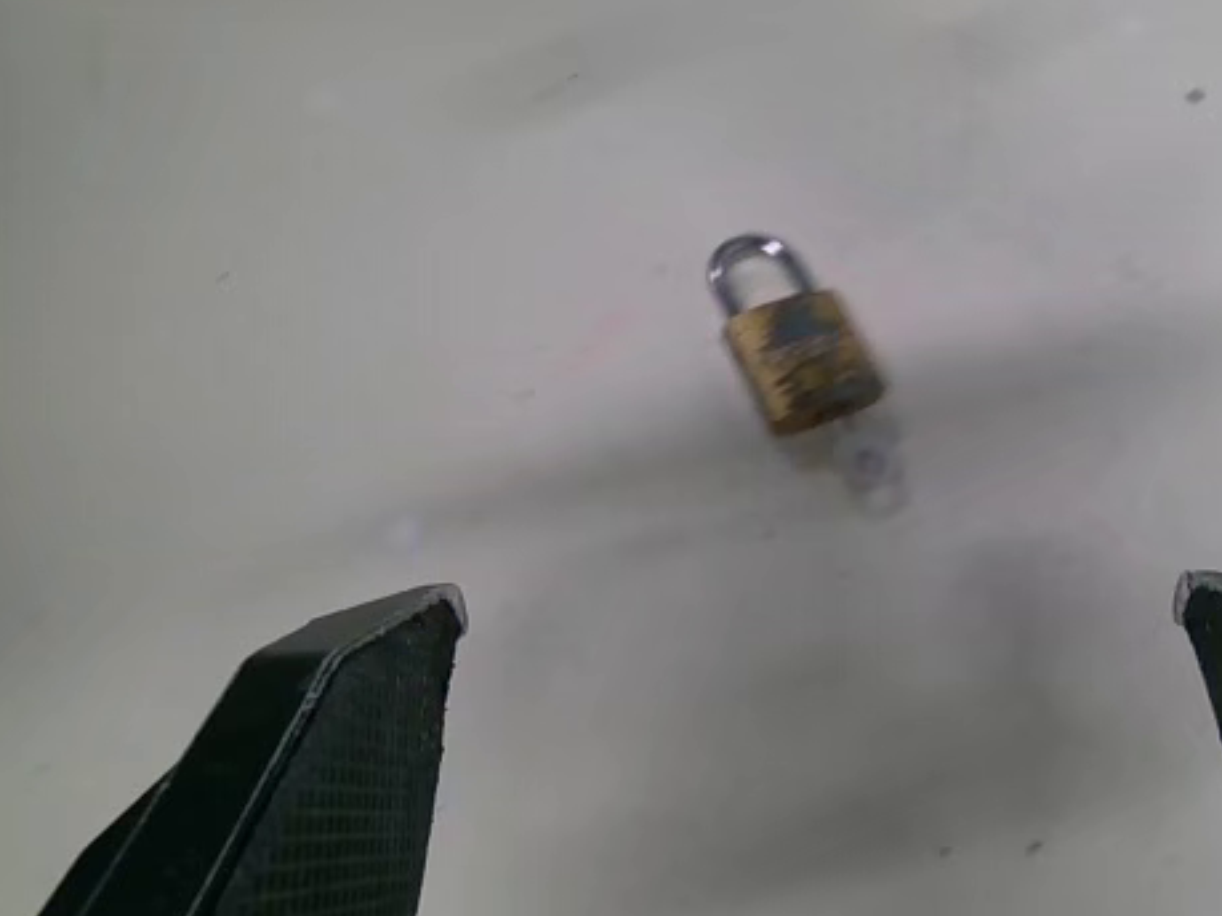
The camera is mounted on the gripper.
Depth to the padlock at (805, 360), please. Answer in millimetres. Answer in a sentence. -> From where the picture was taken, the padlock at (805, 360) is about 187 mm away.
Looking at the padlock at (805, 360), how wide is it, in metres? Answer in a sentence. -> The padlock at (805, 360) is approximately 0.022 m in width.
